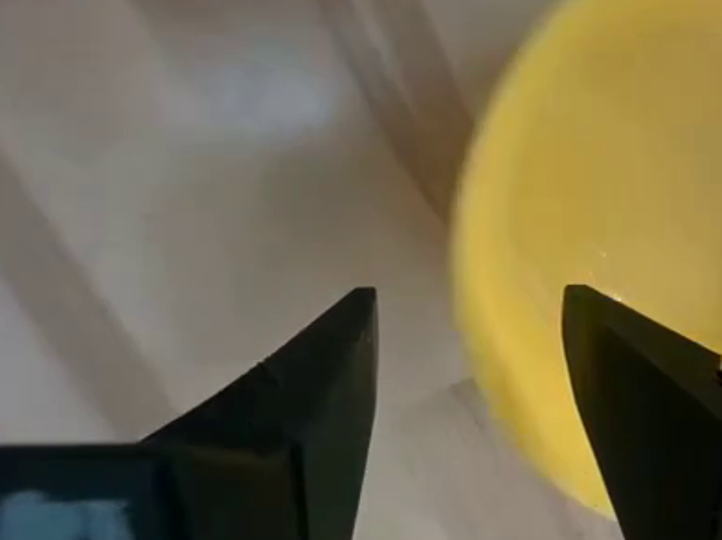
Would a 2.9 inches advance of the TCP along its approach vector fall short of the yellow bowl at (706, 182)?
=> No.
does the gripper need to shift right to line up with the yellow bowl at (706, 182)
=> Yes.
In the hand cam, gripper up or down to aim squarely at the yellow bowl at (706, 182)?
=> It has to go up to point at the yellow bowl at (706, 182).
